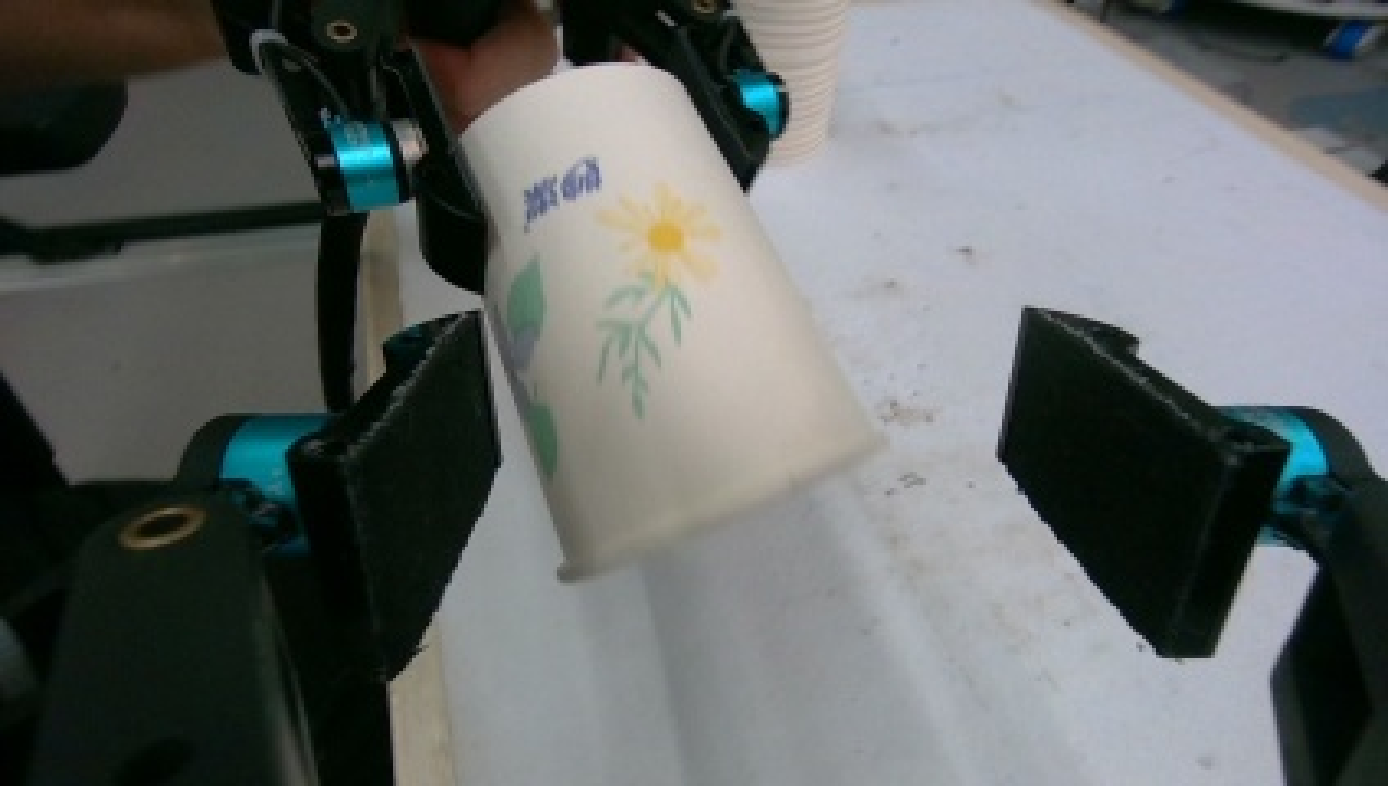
gripper aperture needed for the cup?

roughly 0.049 m

